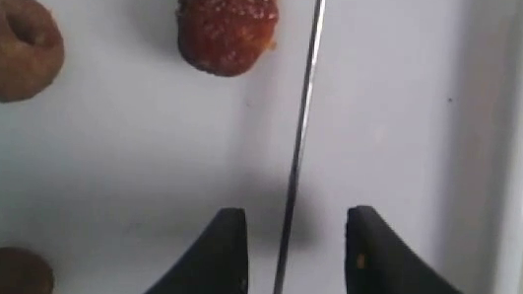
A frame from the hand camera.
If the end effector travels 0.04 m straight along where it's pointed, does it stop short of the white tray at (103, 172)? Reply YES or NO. NO
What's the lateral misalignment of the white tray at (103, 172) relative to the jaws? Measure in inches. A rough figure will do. 2 left
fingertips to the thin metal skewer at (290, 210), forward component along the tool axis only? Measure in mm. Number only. 14
